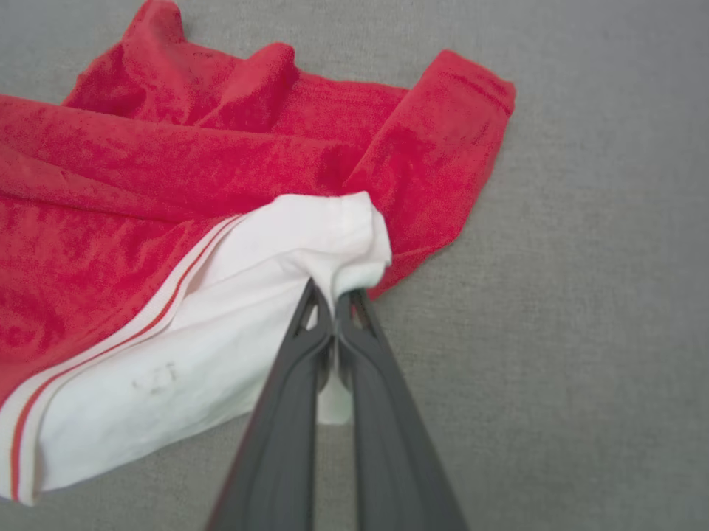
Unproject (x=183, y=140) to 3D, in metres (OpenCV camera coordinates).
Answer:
(-0.096, -0.070, 0.194)

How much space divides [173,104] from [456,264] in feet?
0.630

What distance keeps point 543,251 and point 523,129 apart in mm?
80

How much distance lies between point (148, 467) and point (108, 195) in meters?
0.146

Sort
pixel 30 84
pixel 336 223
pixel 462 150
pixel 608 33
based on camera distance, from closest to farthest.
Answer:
pixel 336 223 < pixel 462 150 < pixel 30 84 < pixel 608 33

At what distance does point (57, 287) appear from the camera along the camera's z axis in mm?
182

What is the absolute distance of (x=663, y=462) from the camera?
0.172 metres

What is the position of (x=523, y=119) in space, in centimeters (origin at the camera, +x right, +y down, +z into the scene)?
(10.4, -9.1, 22.8)

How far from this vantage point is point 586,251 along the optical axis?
20.1 cm

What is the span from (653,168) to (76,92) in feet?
1.165

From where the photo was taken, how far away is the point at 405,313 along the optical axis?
0.190 metres

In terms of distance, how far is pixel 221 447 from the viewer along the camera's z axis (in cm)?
17.2

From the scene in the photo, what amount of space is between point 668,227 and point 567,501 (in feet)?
0.510

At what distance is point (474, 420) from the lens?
0.580ft

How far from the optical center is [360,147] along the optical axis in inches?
8.37

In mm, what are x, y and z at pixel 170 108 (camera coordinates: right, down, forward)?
(-113, -97, 210)

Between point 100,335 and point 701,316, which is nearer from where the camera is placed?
point 100,335

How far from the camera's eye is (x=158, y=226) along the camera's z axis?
19.5 cm

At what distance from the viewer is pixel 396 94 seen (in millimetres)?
225

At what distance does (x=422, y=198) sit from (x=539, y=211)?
0.066 metres

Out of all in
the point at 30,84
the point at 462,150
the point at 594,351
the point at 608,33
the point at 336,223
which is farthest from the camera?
the point at 608,33

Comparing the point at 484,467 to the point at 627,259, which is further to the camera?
the point at 627,259
